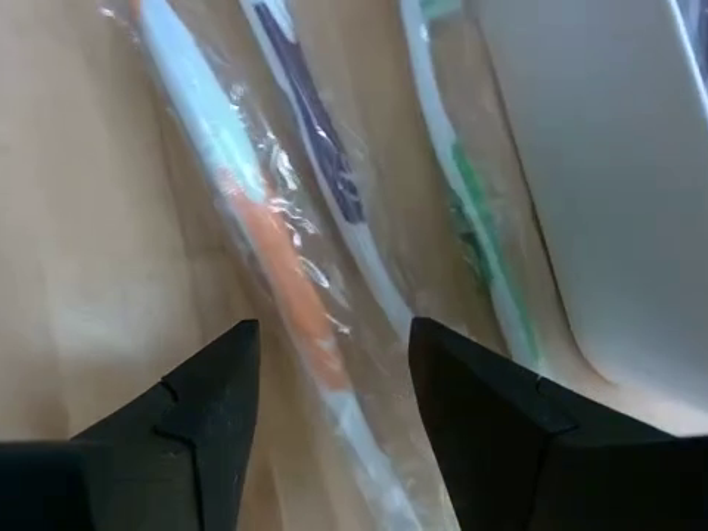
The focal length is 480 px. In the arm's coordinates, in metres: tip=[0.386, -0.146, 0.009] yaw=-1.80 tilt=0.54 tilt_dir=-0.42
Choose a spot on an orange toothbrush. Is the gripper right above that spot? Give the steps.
Orange toothbrush: pixel (272, 280)
Spot straight below the gripper: (334, 343)
Error right in the image: about -0.016 m
Error up in the image: about 0.016 m
Image right, in the arm's axes = (cos(yaw), sin(yaw)) = (cos(-1.80), sin(-1.80)) = (-0.227, -0.974)
Image up, in the arm's axes = (-sin(yaw), cos(yaw)) = (0.974, -0.227)
Move = error right * image right + error up * image up = -0.016 * (-0.227, -0.974) + 0.016 * (0.974, -0.227) = (0.019, 0.012) m
New position = tip + move = (0.386, -0.146) + (0.019, 0.012) = (0.405, -0.134) m
Length of the move = sqrt(0.019^2 + 0.012^2) = 0.022 m
Lined up (within 0.02 m)? 0.022 >= 0.02, so no
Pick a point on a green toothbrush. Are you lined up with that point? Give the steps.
Green toothbrush: pixel (471, 221)
Spot straight below the gripper: (334, 343)
Error right in the image: about 0.038 m
Error up in the image: about 0.031 m
Image right, in the arm's axes = (cos(yaw), sin(yaw)) = (cos(-1.80), sin(-1.80)) = (-0.227, -0.974)
Image up, in the arm's axes = (-sin(yaw), cos(yaw)) = (0.974, -0.227)
Move = error right * image right + error up * image up = 0.038 * (-0.227, -0.974) + 0.031 * (0.974, -0.227) = (0.022, -0.044) m
New position = tip + move = (0.386, -0.146) + (0.022, -0.044) = (0.408, -0.190) m
Length of the move = sqrt(0.022^2 + (-0.044)^2) = 0.049 m
Lined up (within 0.02 m)? 0.049 >= 0.02, so no
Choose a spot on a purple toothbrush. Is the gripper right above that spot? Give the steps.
Purple toothbrush: pixel (310, 109)
Spot straight below the gripper: (334, 343)
Error right in the image: about -0.006 m
Error up in the image: about 0.061 m
Image right, in the arm's axes = (cos(yaw), sin(yaw)) = (cos(-1.80), sin(-1.80)) = (-0.227, -0.974)
Image up, in the arm's axes = (-sin(yaw), cos(yaw)) = (0.974, -0.227)
Move = error right * image right + error up * image up = -0.006 * (-0.227, -0.974) + 0.061 * (0.974, -0.227) = (0.061, -0.008) m
New position = tip + move = (0.386, -0.146) + (0.061, -0.008) = (0.447, -0.154) m
Length of the move = sqrt(0.061^2 + (-0.008)^2) = 0.062 m
Lined up (within 0.02 m)? 0.062 >= 0.02, so no
